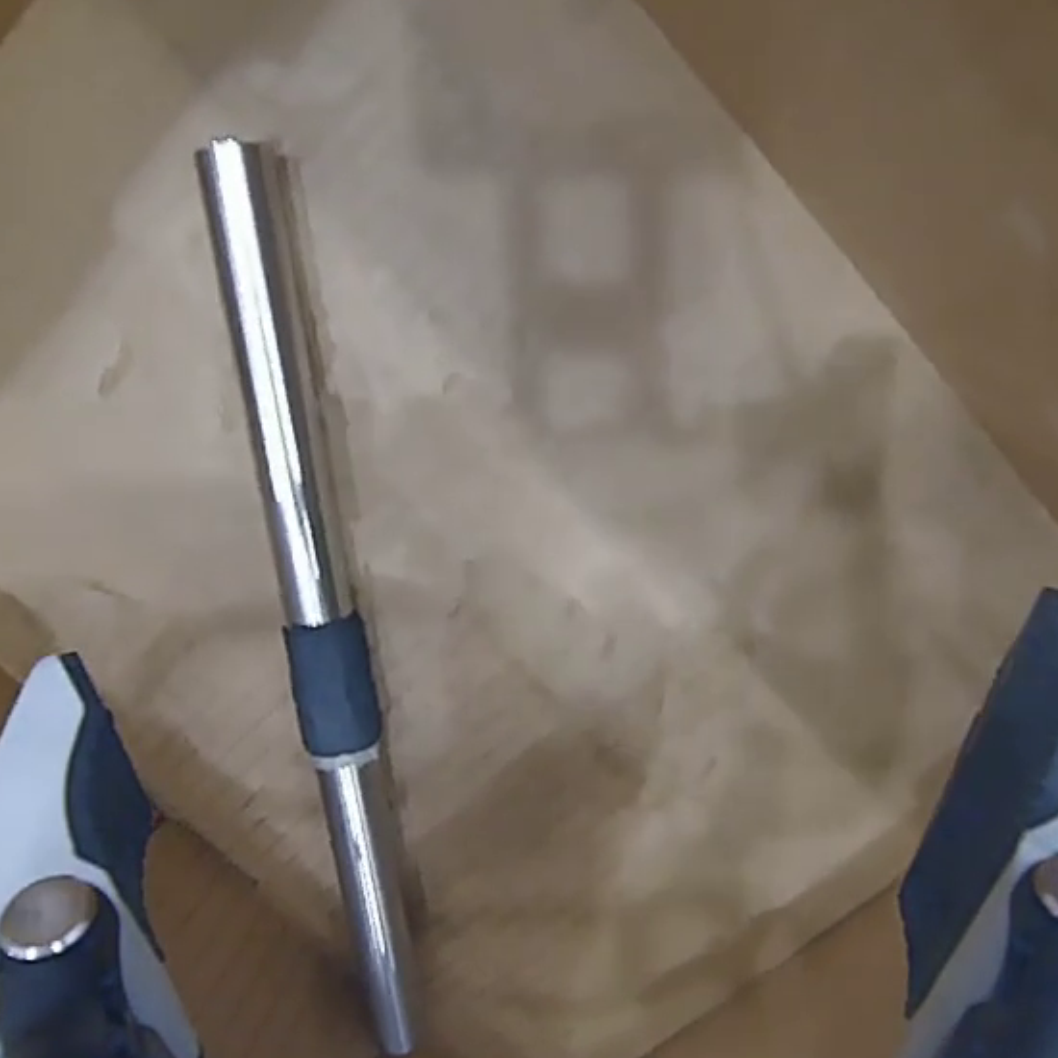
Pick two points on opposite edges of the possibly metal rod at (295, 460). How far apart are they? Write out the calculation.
True size ≈ 21.9 cm
Edge pixels: (237, 139), (403, 1055)
Apparent size = √((403 - 237)² + (1055 - 139)²) = 931 px
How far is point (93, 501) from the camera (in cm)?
22.7
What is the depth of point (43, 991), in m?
0.077
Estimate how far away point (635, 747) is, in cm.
24.1
